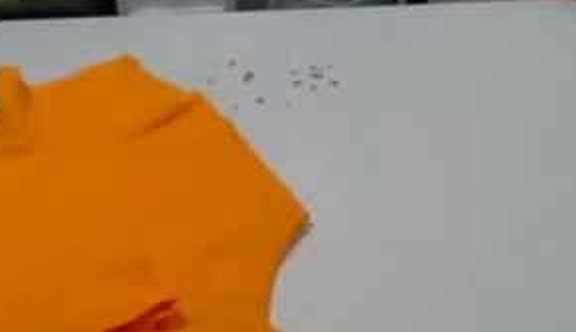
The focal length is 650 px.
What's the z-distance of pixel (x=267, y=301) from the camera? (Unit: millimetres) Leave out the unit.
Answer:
314
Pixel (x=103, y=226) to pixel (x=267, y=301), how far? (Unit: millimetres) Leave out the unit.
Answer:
111
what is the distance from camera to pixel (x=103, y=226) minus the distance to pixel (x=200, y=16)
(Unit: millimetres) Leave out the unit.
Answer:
-291
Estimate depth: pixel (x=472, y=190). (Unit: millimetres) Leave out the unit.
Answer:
395
